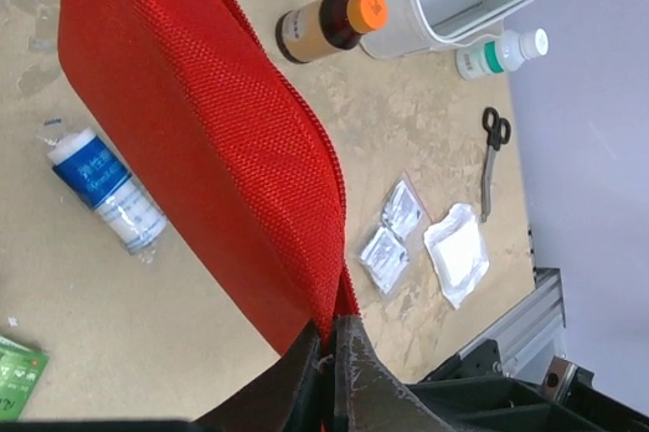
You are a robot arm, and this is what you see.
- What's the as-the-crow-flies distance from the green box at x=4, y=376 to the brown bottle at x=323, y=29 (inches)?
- 12.6 inches
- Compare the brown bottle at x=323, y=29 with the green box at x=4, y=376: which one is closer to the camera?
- The green box
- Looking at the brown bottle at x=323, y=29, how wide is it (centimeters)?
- 4.0 centimeters
